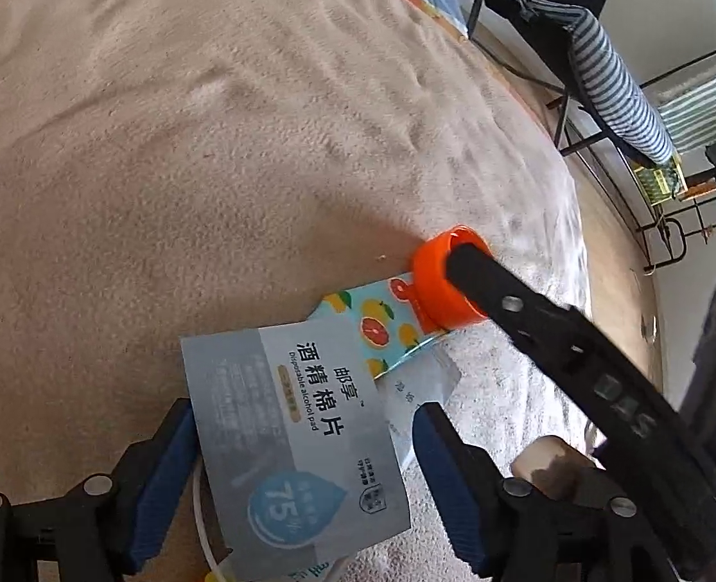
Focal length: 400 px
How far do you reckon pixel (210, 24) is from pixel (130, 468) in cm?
about 18.6 cm
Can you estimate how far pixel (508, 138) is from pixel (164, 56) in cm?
about 28.8 cm
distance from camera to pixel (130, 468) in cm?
about 7.1 cm
